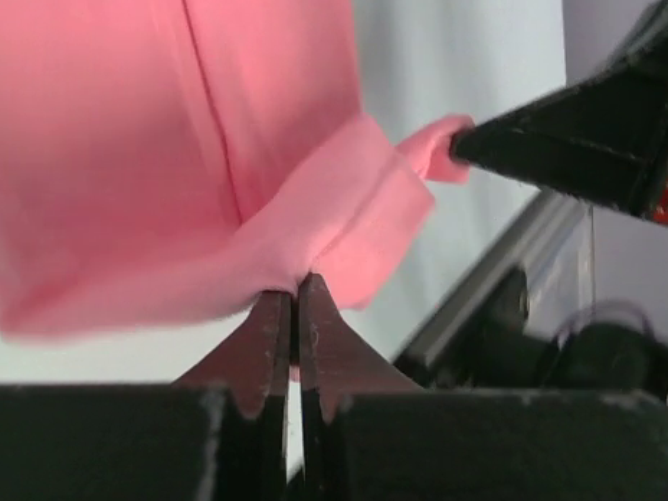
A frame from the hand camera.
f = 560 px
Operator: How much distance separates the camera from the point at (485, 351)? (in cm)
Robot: about 47.8 cm
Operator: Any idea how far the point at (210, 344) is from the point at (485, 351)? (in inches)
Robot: about 10.8 in
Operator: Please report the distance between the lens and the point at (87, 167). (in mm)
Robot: about 210 mm
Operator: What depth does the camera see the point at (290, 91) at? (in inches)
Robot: about 11.1 in
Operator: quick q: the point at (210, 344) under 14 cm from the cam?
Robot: no
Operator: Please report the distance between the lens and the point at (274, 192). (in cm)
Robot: about 28.3 cm
